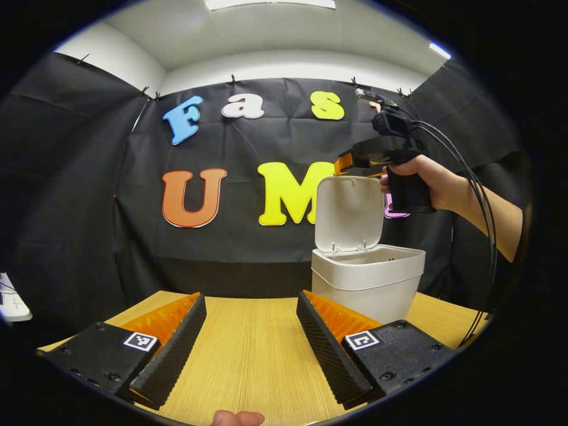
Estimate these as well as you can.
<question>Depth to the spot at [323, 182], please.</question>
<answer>Estimated at 412 millimeters.</answer>
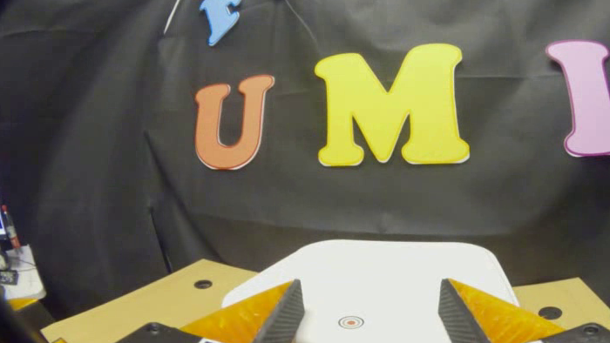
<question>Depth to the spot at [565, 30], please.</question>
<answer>Estimated at 323 millimeters.</answer>
